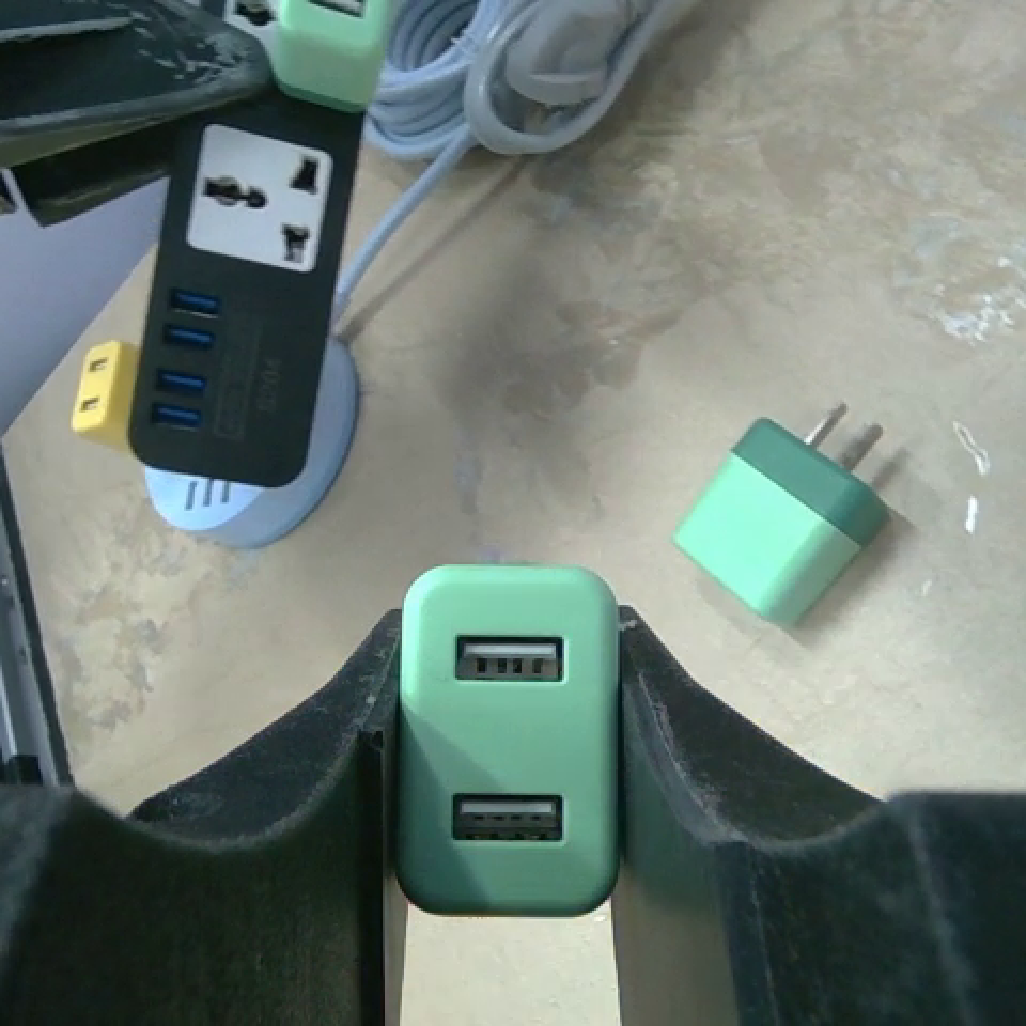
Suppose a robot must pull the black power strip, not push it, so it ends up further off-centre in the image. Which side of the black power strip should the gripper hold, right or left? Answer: left
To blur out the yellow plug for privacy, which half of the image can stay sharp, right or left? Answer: right
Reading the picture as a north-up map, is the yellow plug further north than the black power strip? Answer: no
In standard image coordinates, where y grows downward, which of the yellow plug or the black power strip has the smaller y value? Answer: the black power strip
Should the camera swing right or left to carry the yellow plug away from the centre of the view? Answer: right
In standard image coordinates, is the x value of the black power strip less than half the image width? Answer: yes
